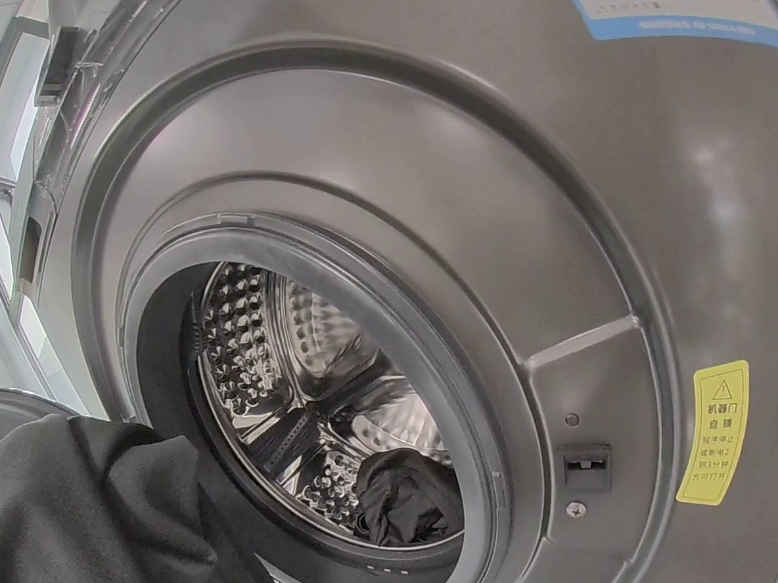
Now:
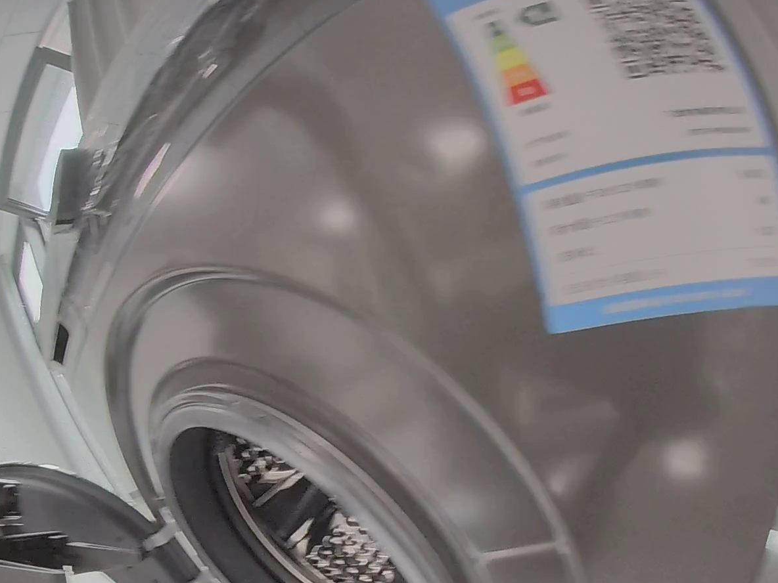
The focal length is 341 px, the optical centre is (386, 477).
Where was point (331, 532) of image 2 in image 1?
[322, 472]
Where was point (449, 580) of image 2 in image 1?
[488, 415]
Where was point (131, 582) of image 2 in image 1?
hidden
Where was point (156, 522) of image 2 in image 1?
hidden
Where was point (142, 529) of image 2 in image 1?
hidden
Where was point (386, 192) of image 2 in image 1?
out of view
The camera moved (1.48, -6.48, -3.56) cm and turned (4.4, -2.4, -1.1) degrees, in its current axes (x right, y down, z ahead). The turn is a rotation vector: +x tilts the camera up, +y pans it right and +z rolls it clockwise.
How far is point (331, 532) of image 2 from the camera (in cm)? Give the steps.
Same point in image 1: (322, 472)
Lens distortion: small
With the camera's turn undone = (322, 472) rotated by (-4.4, 2.4, 1.1) degrees = (336, 497)
Shift in y = 497 - 532 = -35 px
Pixels from centre = 497 - 477 = 20 px
Depth = (focal length * move down - pixels from centre * move ahead) / shift = (341 * (-6.48) - 20 * (-3.56)) / (-35) = (-2209.68 - (-71.2)) / (-35) = -2138.48 / (-35) = 61.1 cm
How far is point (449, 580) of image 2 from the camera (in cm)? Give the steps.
Same point in image 1: (488, 415)
Lens distortion: small
With the camera's turn undone = (488, 415) rotated by (-4.4, 2.4, 1.1) degrees = (504, 443)
Shift in y = 443 - 580 = -137 px
Pixels from centre = 443 - 477 = -34 px
Depth = (focal length * move down - pixels from centre * move ahead) / shift = (341 * (-6.48) - (-34) * (-3.56)) / (-137) = (-2209.68 - 121.04) / (-137) = -2330.72 / (-137) = 17.0 cm
